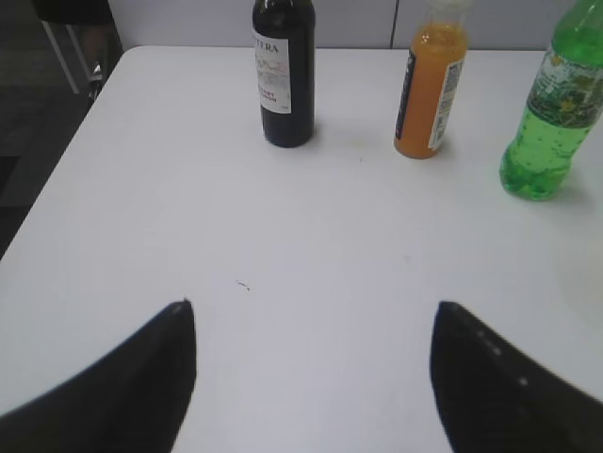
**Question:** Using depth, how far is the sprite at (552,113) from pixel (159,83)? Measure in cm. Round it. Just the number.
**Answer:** 44

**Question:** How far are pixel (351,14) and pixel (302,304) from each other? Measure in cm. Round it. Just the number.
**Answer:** 42

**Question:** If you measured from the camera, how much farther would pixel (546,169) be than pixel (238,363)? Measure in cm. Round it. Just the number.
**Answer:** 8

